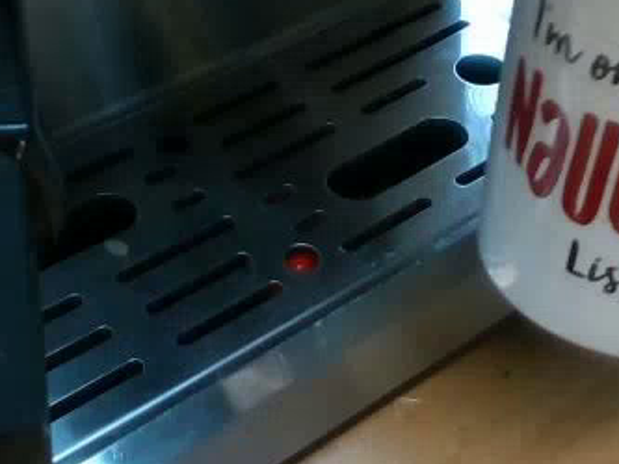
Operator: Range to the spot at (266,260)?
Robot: 33.9cm.
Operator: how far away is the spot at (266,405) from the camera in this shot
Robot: 30.9cm.
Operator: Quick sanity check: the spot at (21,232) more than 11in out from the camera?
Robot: No.
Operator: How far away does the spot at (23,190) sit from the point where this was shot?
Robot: 15.5cm.
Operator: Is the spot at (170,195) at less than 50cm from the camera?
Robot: Yes.
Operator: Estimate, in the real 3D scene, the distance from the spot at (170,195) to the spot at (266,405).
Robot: 8.4cm.
